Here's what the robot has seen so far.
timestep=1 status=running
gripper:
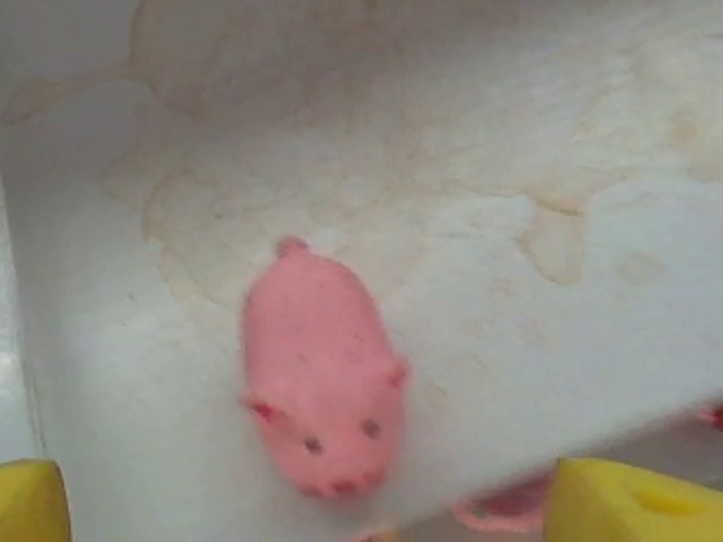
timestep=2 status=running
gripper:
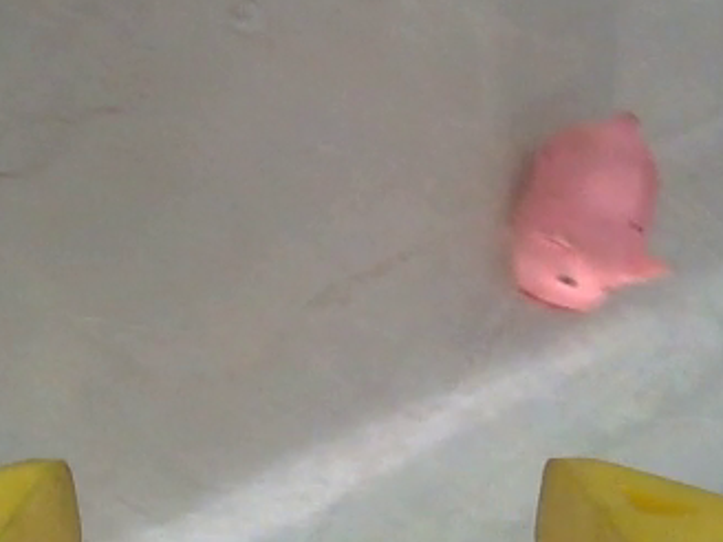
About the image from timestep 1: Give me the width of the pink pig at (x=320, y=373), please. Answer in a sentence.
Measured across, the pink pig at (x=320, y=373) comes to 1.2 inches.
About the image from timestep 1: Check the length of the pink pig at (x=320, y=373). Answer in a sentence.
From one end to the other, the pink pig at (x=320, y=373) is roughly 1.9 inches.
